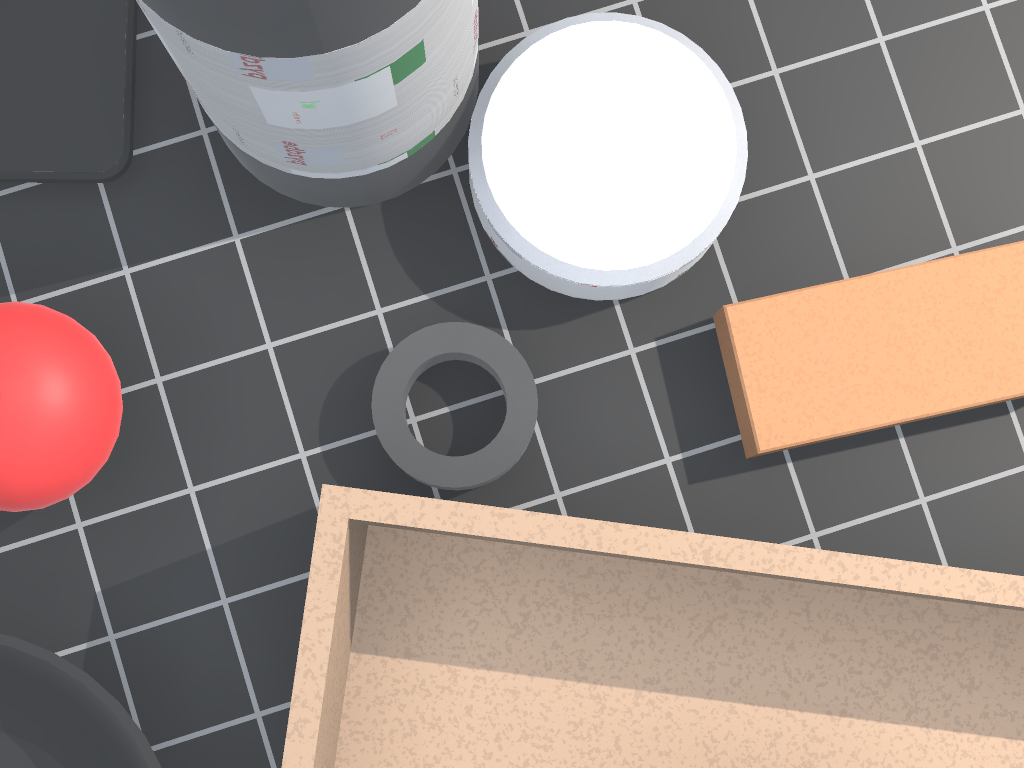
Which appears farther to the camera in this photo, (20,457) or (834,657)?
(834,657)

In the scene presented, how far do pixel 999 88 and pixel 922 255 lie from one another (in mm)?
61

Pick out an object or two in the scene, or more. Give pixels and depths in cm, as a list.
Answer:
- can (606, 155): 48.8 cm

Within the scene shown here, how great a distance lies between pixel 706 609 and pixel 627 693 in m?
0.04

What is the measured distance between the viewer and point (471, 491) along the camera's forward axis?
0.51 meters

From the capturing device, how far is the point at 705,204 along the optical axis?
48.6cm

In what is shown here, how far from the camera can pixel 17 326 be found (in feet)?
1.52

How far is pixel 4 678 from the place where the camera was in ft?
1.59

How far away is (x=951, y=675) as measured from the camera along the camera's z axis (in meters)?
0.50

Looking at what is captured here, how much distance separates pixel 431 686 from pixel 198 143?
0.19m

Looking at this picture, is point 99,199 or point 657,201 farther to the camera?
point 99,199

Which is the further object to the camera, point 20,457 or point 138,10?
point 138,10

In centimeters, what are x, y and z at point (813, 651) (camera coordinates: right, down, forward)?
(9.4, 8.3, 50.4)

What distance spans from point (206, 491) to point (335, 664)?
85 mm

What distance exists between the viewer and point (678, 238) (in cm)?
48.5

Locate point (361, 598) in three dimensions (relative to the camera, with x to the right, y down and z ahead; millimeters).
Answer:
(-47, 67, 504)

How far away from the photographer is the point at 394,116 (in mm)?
435

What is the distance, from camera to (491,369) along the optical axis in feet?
1.65
